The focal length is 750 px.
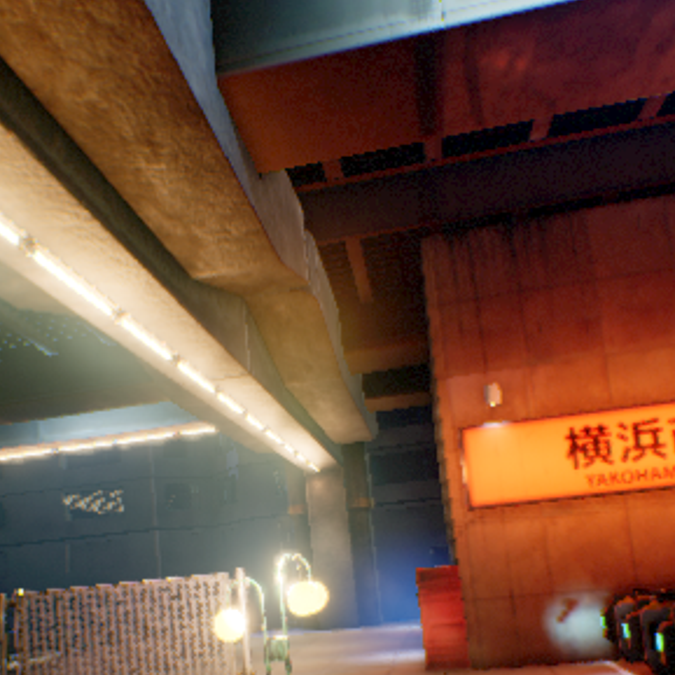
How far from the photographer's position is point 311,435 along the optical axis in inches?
863

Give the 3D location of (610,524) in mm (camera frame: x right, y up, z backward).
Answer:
(5216, -3656, -14261)

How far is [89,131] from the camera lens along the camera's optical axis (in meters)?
8.20

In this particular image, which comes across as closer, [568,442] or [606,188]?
[568,442]

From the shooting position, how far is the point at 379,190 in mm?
17030

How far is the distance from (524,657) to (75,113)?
39.0 ft

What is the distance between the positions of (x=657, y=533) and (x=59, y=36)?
501 inches

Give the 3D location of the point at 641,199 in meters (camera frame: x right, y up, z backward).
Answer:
(6.42, 2.70, -17.49)

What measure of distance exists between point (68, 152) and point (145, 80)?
1.22m

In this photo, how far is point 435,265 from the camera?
16.3m

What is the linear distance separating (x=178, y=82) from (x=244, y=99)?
1.87 m

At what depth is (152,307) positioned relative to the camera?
11.2 metres

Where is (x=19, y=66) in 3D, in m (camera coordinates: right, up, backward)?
(-2.87, 2.32, -7.19)

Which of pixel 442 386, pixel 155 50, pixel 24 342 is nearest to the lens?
pixel 155 50

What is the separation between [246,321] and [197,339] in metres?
2.75

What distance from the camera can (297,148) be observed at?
1058 cm

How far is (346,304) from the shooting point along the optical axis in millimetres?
20051

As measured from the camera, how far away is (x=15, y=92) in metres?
7.20

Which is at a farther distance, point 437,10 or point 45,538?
point 45,538

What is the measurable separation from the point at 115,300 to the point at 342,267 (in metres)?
8.71

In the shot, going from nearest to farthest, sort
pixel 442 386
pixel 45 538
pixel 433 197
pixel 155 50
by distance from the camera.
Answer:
pixel 155 50 < pixel 442 386 < pixel 433 197 < pixel 45 538

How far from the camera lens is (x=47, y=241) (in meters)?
8.91

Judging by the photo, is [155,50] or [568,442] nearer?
[155,50]
